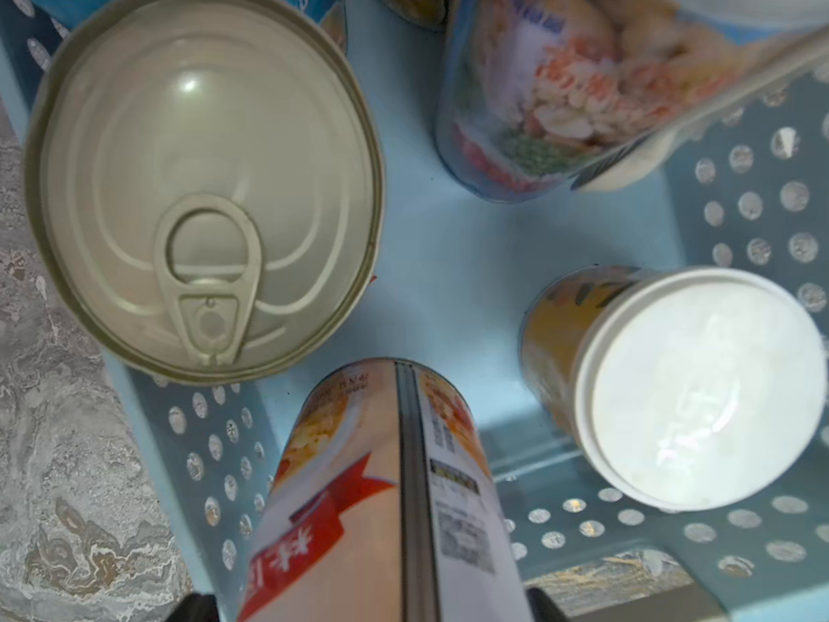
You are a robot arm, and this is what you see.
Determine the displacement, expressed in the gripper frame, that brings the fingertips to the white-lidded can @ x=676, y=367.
3.3 in to the right, 1.1 in up and 1.8 in forward
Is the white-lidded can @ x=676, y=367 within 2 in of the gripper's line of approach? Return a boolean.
False
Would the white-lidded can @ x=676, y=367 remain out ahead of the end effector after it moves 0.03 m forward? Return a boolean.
True
